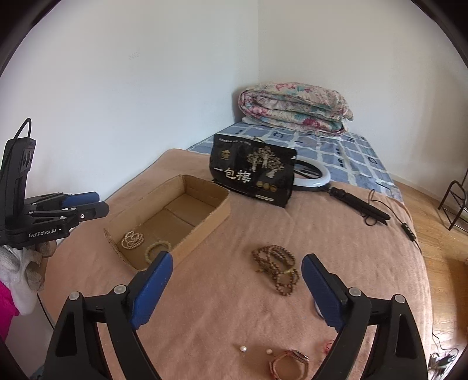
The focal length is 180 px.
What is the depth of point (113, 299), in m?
0.061
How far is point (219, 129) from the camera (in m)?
1.052
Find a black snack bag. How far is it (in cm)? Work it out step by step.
Pixel: (252, 168)
Opposite edges: (245, 195), (258, 140)
Apparent size = √((258 - 245)² + (195 - 140)²) = 57 px
Real size ≈ 14.7 cm
Distance = focal length × real size / apparent size = 180 × 14.7 / 57 = 46.4 cm
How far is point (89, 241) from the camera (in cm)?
35.0
